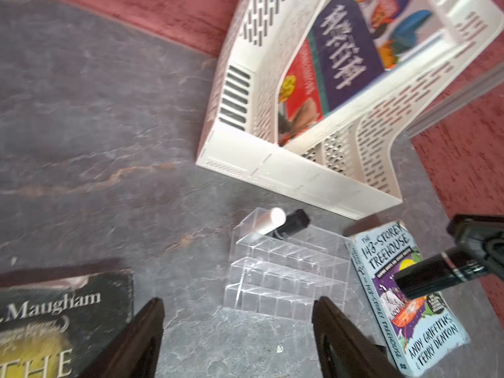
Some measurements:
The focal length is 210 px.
State the lateral offset of the organizer at (334, 176) with respect to the gripper tips. (Unit: millimeters) Return JSON. Positive means left. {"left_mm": -136}
Forward gap along the gripper's axis between gripper tips and the organizer at (334, 176), in millimeters? Return JSON. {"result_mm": 213}
